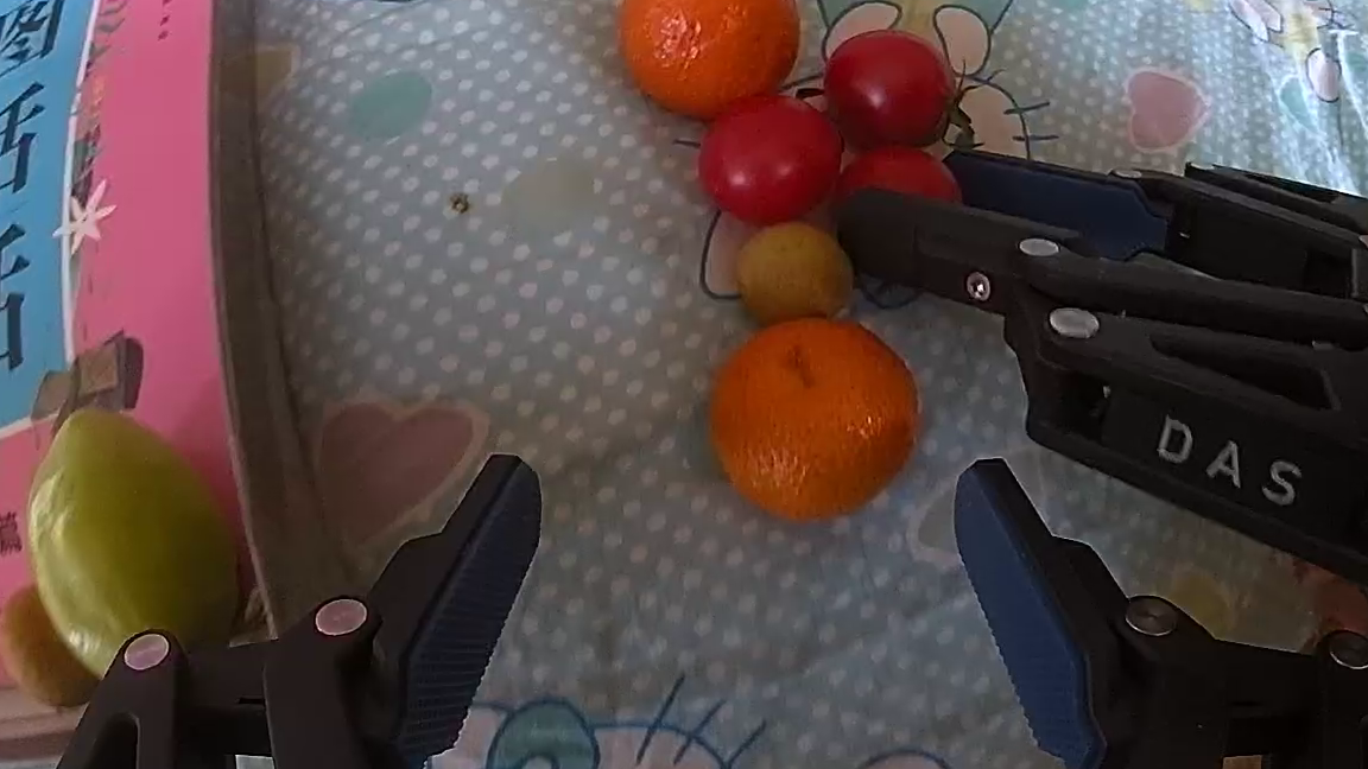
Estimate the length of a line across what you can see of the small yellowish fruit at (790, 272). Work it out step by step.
True size ≈ 2.4 cm
Endpoints: (735, 279), (850, 265)
Size in pixels = sqrt((850 - 735)^2 + (279 - 265)^2) = 116 px
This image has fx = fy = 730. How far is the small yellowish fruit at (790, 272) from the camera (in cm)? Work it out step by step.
Distance from the camera = focal length * true size / size in pixels = 730 * 2.4 / 116 = 15.1 cm
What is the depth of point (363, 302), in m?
0.137
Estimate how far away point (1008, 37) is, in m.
0.202
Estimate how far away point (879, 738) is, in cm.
12.0
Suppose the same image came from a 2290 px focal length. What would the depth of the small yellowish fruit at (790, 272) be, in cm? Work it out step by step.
Distance from the camera = focal length * true size / size in pixels = 2290 * 2.4 / 116 = 47.4 cm
